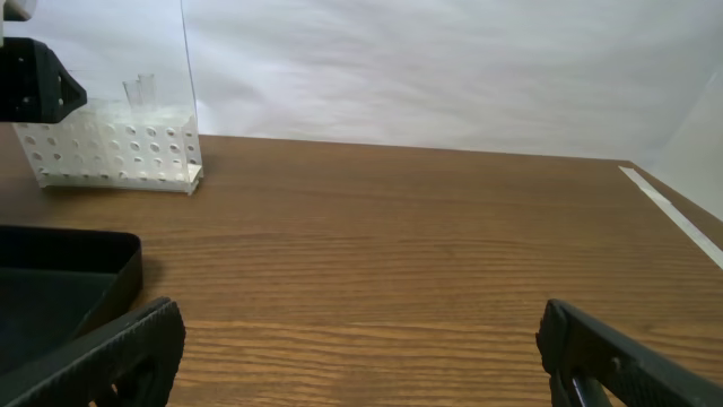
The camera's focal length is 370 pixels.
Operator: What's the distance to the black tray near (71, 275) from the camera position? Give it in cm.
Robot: approximately 33 centimetres
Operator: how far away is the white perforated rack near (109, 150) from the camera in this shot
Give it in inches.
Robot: approximately 17 inches
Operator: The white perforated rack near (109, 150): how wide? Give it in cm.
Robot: approximately 9 centimetres
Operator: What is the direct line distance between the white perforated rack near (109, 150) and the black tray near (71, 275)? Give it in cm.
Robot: approximately 16 centimetres
